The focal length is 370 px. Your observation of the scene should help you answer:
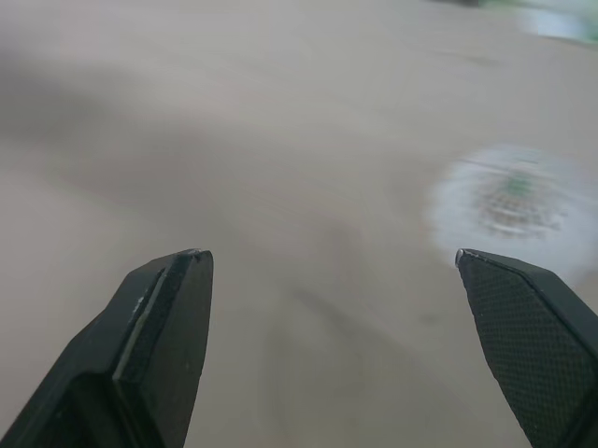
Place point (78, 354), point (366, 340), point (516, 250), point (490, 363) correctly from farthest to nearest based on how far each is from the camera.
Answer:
point (516, 250), point (366, 340), point (490, 363), point (78, 354)

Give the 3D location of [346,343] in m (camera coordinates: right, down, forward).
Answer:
(0.017, 0.043, 0.135)

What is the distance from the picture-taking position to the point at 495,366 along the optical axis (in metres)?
0.083

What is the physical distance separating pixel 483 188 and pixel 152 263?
193 mm

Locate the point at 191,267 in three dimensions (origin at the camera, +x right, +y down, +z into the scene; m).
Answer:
(-0.024, 0.009, 0.081)

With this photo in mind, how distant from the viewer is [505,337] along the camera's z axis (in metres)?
0.079

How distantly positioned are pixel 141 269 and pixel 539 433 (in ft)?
0.276

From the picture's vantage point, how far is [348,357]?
130 mm

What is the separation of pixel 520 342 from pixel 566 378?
0.041ft

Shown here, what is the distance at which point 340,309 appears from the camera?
0.478ft

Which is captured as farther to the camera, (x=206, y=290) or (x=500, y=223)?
(x=500, y=223)

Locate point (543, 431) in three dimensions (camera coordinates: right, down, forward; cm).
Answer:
(4.4, 3.8, 6.6)

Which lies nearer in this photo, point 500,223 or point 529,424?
point 529,424

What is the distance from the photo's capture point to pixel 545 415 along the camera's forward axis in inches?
2.59

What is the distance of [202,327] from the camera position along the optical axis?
0.285 feet

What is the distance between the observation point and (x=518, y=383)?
0.074 meters

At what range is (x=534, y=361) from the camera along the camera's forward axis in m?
0.069

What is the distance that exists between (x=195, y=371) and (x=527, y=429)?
68 millimetres

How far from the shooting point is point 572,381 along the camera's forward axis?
0.060m

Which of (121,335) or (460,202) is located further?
(460,202)

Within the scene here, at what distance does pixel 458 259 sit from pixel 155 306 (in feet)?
0.267

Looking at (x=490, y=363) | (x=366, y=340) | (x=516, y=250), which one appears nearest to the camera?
(x=490, y=363)

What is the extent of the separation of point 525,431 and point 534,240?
0.150 metres
